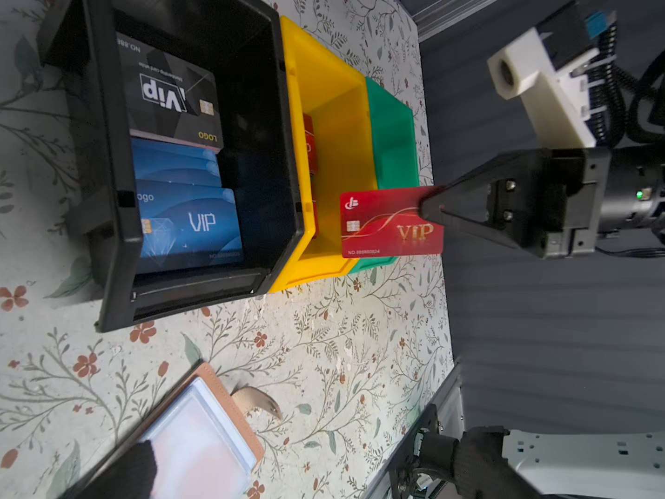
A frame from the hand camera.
find the forward offset of the yellow bin @ [327, 88] from the fingertips along the approach axis
[cm] Reply in plain English.
Answer:
About 27.5 cm, forward only.
Tell me whether the yellow bin @ [327, 88] is above or below the gripper axis in the wrist view, and how far. [cm] Reply in plain English.
Answer:
10.6 cm up in the wrist view.
Find the left/right offset of the black Vip card relative to the tips of the gripper. [cm] Reply in plain English.
Answer:
Probably 8.8 cm to the left.
For the fingers to point straight at the black bin @ [222, 36], how much horizontal and vertical travel is needed (cm)? Reply in plain English.
Answer:
About 5.2 cm to the left and 13.0 cm up.
The black Vip card relative to the end effector axis, up/down, as seen from the wrist camera (cm)? Reply in plain English.
Answer:
Target offset 10.1 cm up.
Is the yellow bin @ [327, 88] to the gripper's left or to its right? Reply in plain English.
Answer:
Confirmed: right.
